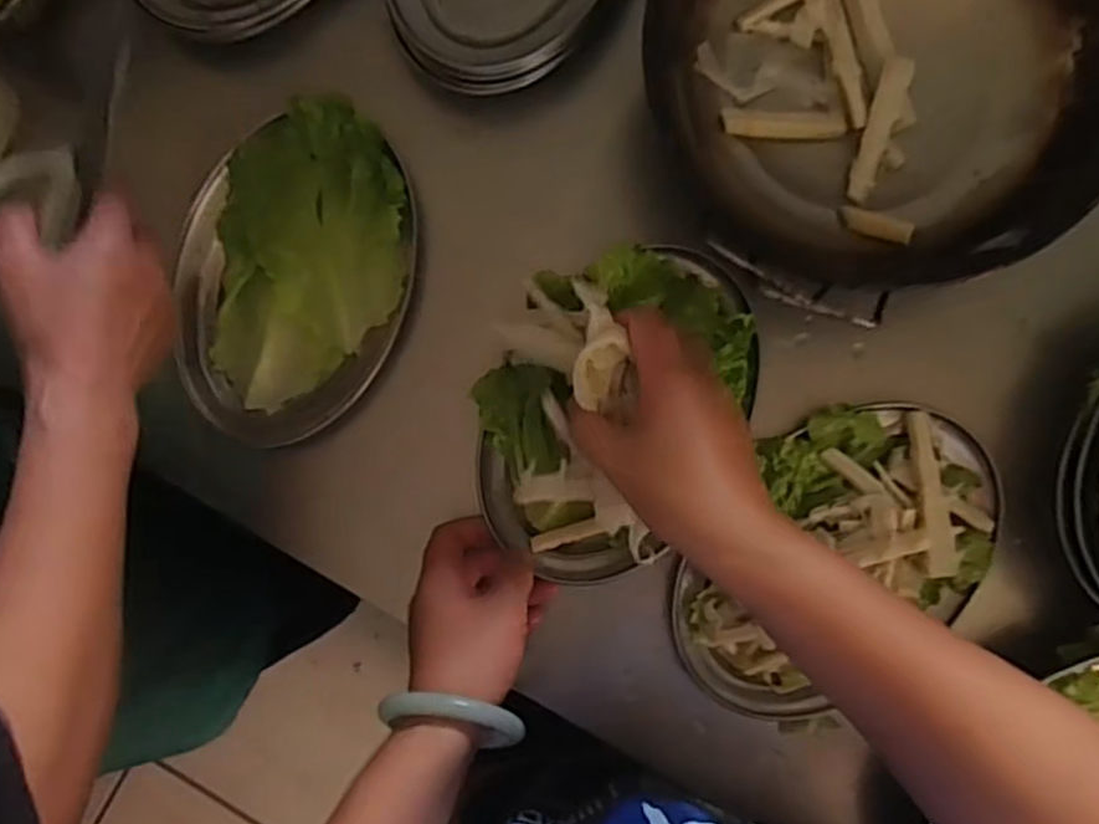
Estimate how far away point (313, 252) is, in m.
0.501
